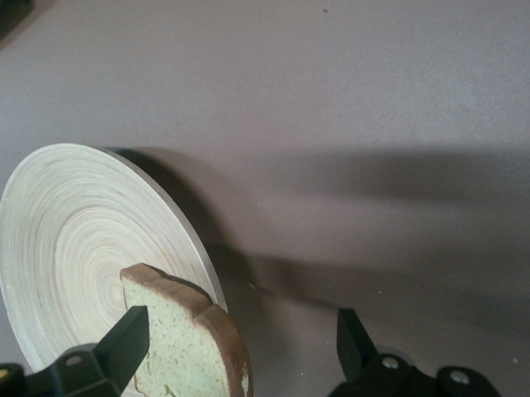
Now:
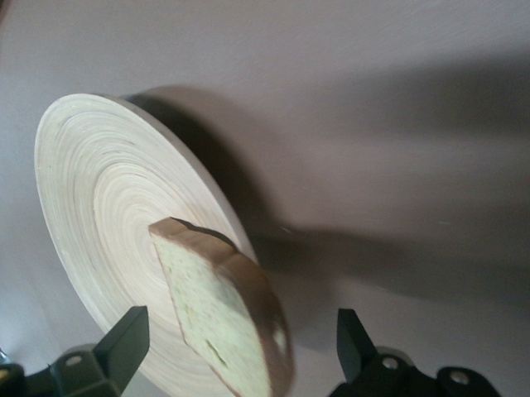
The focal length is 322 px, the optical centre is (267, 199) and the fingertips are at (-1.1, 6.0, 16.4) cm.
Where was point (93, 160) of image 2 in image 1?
[71, 201]
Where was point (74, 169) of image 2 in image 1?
[45, 206]
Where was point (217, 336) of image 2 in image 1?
[180, 380]
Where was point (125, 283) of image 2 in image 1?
[74, 324]
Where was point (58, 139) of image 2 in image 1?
[38, 176]
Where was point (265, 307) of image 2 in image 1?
[236, 356]
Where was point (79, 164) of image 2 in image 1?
[54, 201]
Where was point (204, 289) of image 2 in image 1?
[177, 335]
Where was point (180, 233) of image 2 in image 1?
[156, 281]
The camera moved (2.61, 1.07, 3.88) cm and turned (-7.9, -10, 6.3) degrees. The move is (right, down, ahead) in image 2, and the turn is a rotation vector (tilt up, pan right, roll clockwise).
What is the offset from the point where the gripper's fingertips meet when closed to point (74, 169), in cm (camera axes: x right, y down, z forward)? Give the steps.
In image 1: (45, 206)
Lens distortion: small
With the camera's turn undone = (45, 206) rotated by (7.9, 10, -6.3) degrees = (119, 182)
Parallax in x = 119 − 74 = 45 px
Pixels from centre = 119 − 267 = -148 px
Depth = (focal length × move right − pixels from centre × move ahead) ÷ parallax = (322 × 2.61 − (-148) × 3.88) ÷ 45 = (840.42 − (-574.24)) ÷ 45 = 1414.66 ÷ 45 = 31.4 cm
Right of the camera ≈ -19.1 cm
Down from the camera ≈ -2.9 cm
Offset = (right, down, depth) − fingertips = (-19.1, -2.9, 31.4) − (-1.1, 6.0, 16.4) = (-18.0, -8.9, 15.0) cm
If I closed now, would that point be between the fingertips? no
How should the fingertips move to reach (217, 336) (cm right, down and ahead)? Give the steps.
In image 1: (180, 380)
Lens distortion: small
With the camera's turn undone = (180, 380) rotated by (7.9, 10, -6.3) degrees = (258, 326)
Parallax in x = 258 − 217 = 41 px
Pixels from centre = 258 − 267 = -9 px
Depth = (focal length × move right − pixels from centre × move ahead) ÷ parallax = (322 × 2.61 − (-9) × 3.88) ÷ 41 = (840.42 − (-34.92)) ÷ 41 = 875.34 ÷ 41 = 21.3 cm
Right of the camera = (x − centre x) × depth ÷ focal length = (217 − 267) × 21.3 ÷ 322 = -3.3 cm
Down from the camera = (y − centre y) × depth ÷ focal length = (336 − 199) × 21.3 ÷ 322 = 9.1 cm
Offset = (right, down, depth) − fingertips = (-3.3, 9.1, 21.3) − (-1.1, 6.0, 16.4) = (-2.2, 3.1, 4.9) cm
If I closed now, would that point be between the fingertips? no
